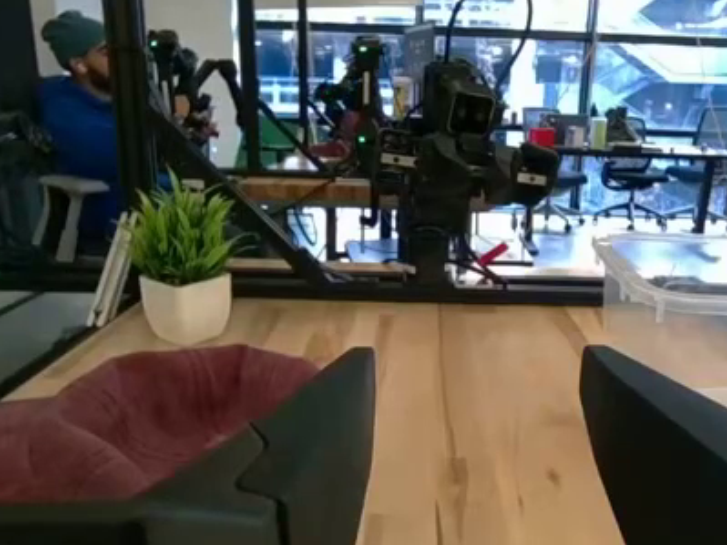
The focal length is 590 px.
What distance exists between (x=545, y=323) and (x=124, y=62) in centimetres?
54.9

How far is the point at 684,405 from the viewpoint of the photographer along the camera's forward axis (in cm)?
7.6

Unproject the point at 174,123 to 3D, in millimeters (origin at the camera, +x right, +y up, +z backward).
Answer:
(-216, 172, -720)

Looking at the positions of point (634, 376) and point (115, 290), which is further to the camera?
point (115, 290)

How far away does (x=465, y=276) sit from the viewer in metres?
0.78

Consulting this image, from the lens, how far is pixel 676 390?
8.1 centimetres

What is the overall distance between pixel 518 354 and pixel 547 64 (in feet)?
14.34

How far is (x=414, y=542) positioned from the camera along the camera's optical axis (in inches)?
13.70

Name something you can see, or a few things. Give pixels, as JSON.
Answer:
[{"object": "person", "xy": [70, 101]}]

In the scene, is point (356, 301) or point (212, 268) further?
point (356, 301)

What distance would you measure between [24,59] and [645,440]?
329.8 centimetres

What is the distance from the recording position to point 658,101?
4.35 meters

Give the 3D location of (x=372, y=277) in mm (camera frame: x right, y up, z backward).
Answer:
(14, -8, -802)

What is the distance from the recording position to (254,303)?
75.9 cm

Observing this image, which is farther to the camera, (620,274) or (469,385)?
(469,385)

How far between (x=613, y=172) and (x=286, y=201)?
135.77 inches

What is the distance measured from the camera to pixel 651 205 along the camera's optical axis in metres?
4.42

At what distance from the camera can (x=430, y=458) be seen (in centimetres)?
42.9
